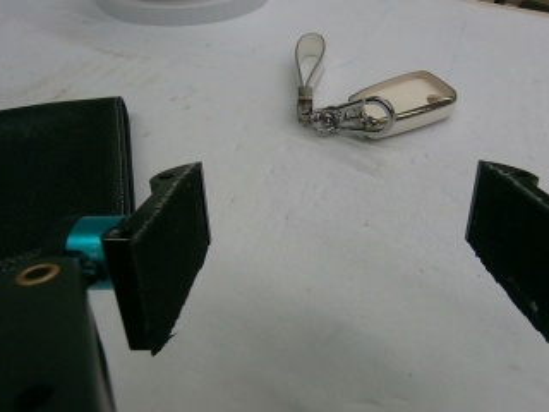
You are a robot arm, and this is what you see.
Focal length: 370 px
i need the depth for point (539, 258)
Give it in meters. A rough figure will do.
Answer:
~0.08 meters
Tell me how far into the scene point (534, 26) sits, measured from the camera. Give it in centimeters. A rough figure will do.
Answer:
~31 centimeters
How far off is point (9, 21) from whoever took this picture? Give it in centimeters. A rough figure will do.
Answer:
~33 centimeters
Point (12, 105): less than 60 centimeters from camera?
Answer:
Yes
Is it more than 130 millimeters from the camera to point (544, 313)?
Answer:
No
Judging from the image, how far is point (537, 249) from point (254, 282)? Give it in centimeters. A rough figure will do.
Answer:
~10 centimeters
